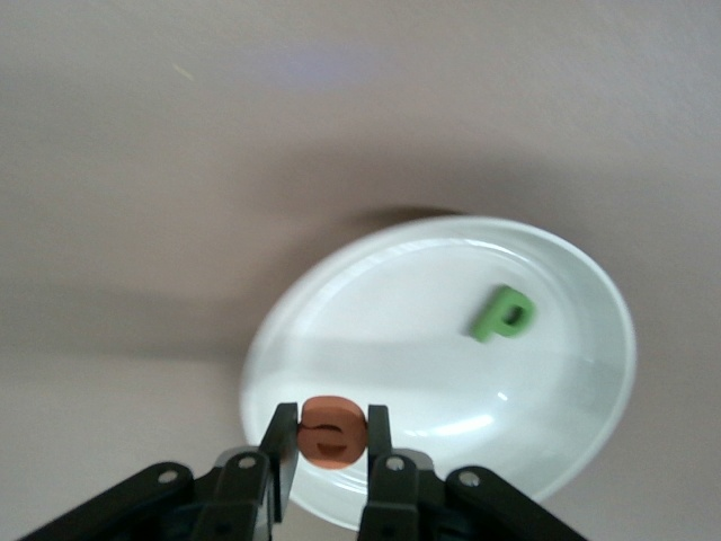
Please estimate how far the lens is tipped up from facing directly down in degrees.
24
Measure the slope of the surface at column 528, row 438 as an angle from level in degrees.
23
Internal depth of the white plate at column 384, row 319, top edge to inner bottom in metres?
0.021
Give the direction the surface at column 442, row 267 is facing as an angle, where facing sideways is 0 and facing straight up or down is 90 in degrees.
83
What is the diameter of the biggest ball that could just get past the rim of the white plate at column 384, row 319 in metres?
0.185
